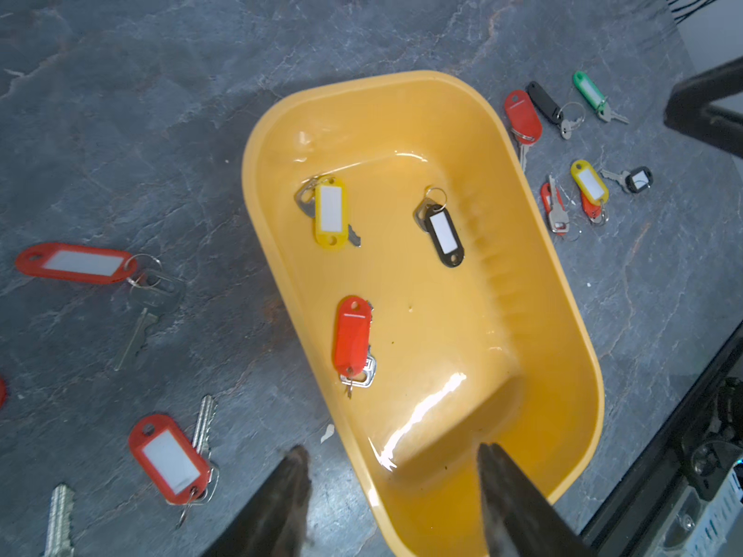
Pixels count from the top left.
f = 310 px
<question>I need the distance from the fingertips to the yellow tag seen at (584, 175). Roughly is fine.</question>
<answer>33 cm</answer>
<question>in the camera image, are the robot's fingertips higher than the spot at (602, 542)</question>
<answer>Yes</answer>
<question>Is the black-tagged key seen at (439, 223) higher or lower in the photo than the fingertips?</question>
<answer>Higher</answer>
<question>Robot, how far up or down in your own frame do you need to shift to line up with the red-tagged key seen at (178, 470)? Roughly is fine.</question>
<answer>Down by 7 cm</answer>
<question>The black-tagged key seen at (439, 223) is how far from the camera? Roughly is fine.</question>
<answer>24 cm</answer>
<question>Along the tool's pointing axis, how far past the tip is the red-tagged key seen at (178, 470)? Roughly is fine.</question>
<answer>4 cm</answer>
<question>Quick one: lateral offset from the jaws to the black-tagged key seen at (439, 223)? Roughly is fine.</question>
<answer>Right by 4 cm</answer>
